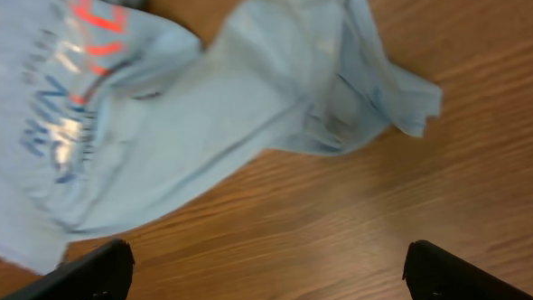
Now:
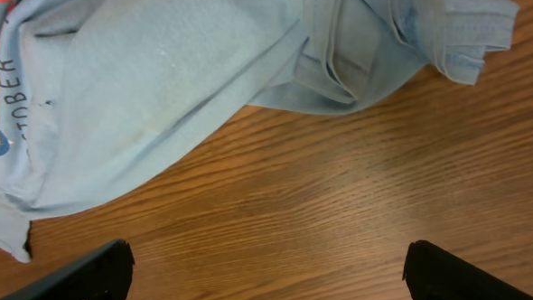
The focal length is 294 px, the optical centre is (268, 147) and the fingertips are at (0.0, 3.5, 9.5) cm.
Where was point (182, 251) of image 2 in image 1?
[201, 269]
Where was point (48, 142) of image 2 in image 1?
[108, 173]
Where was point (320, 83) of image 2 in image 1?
[320, 133]
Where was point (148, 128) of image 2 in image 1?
[191, 164]
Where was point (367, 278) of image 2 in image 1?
[357, 290]
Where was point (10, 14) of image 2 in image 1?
[102, 81]
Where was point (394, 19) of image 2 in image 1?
[368, 94]
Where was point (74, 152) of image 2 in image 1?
[131, 180]
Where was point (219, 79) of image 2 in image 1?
[249, 130]
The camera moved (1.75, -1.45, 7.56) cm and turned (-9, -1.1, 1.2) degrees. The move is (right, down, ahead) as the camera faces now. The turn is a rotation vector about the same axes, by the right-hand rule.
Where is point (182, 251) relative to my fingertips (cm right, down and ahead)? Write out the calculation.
In image 1: (201, 269)
Lens distortion: small
Corrected for the turn = (201, 269) rotated by (9, 1.1, -1.2) degrees = (212, 219)
Parallax in y = 219 - 251 = -32 px
Pixels from centre = 219 - 147 = 72 px
Depth = (focal length * move down - pixels from centre * move ahead) / parallax = (294 * (-1.45) - 72 * 7.56) / (-32) = (-426.3 - 544.32) / (-32) = -970.62 / (-32) = 30.3 cm
Right of the camera = (x - centre x) * depth / focal length = (182 - 268) * 30.3 / 294 = -8.9 cm
Down from the camera = (y - centre y) * depth / focal length = (251 - 147) * 30.3 / 294 = 10.7 cm
From the fingertips = (right, down, depth) - fingertips = (-8.9, 10.7, 30.3) - (0.0, 3.5, 9.5) = (-8.9, 7.2, 20.8) cm
If I closed now, would that point be between the fingertips? no
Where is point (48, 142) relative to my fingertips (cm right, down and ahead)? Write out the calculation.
In image 1: (108, 173)
Lens distortion: small
Corrected for the turn = (108, 173) rotated by (9, 1.1, -1.2) degrees = (116, 130)
Parallax in x = 116 - 48 = 68 px
Pixels from centre = 116 - 268 = -152 px
Depth = (focal length * move right - pixels from centre * move ahead) / parallax = (294 * 1.75 - (-152) * 7.56) / 68 = (514.5 - (-1149.12)) / 68 = 1663.62 / 68 = 24.5 cm
Right of the camera ≈ -18.6 cm
Down from the camera ≈ -0.5 cm
From the fingertips = (right, down, depth) - fingertips = (-18.6, -0.5, 24.5) - (0.0, 3.5, 9.5) = (-18.6, -4.0, 15.0) cm
If I closed now, would that point be between the fingertips? no
